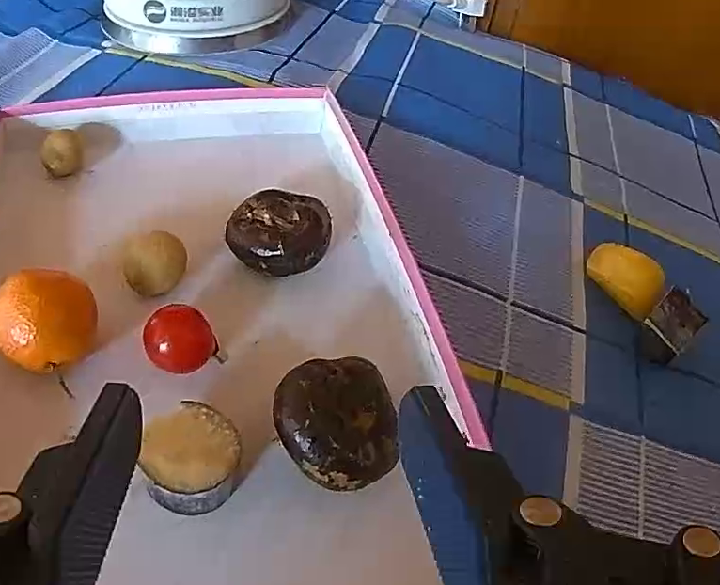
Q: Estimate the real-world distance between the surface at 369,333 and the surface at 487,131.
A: ~0.196 m
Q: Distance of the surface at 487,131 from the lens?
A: About 0.373 m.
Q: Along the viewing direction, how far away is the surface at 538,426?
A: Close to 0.237 m.
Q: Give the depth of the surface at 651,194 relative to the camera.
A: 0.378 m, roughly.
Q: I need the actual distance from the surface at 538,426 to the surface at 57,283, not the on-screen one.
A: Looks like 0.200 m.
